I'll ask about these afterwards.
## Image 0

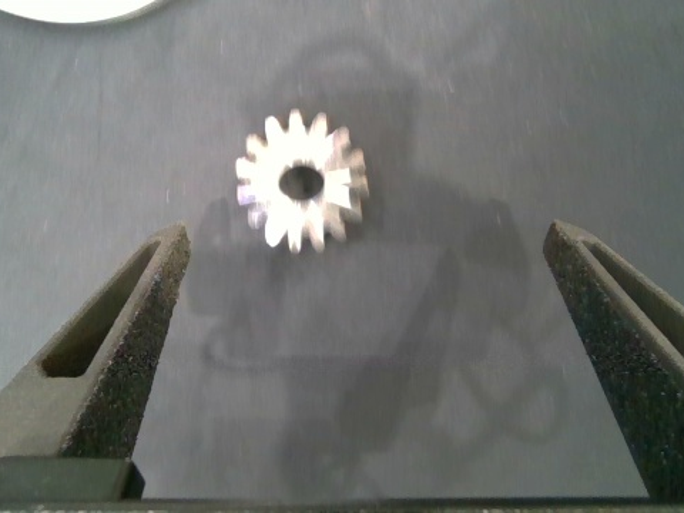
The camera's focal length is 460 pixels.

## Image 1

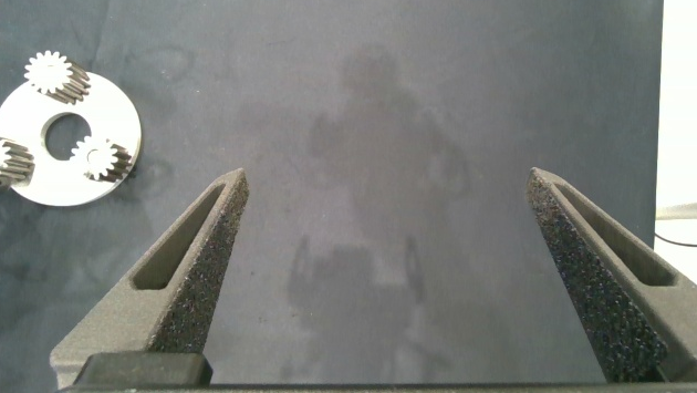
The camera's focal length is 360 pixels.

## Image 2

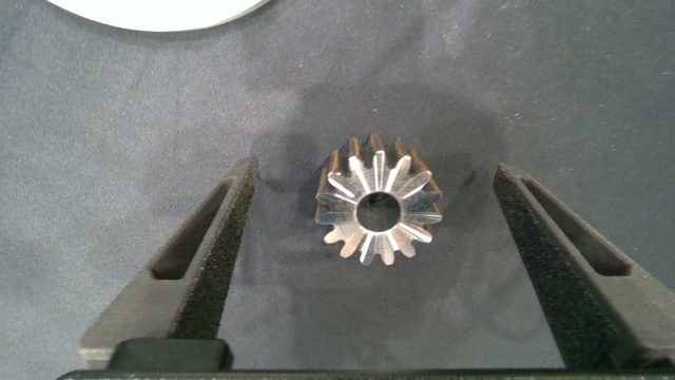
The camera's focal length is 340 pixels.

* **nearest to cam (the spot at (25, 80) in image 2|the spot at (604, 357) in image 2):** The spot at (604, 357) in image 2
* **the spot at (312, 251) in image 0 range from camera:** 178 millimeters
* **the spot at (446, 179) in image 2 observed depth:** 134 millimeters
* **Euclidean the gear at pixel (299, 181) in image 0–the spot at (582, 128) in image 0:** 99 millimeters
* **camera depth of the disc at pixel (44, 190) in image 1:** 353 millimeters
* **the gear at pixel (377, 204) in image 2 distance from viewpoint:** 119 millimeters
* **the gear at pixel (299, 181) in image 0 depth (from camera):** 163 millimeters
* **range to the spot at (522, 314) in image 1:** 359 millimeters
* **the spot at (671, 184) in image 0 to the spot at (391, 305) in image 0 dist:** 108 millimeters
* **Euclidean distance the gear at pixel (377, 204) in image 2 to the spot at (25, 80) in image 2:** 134 millimeters
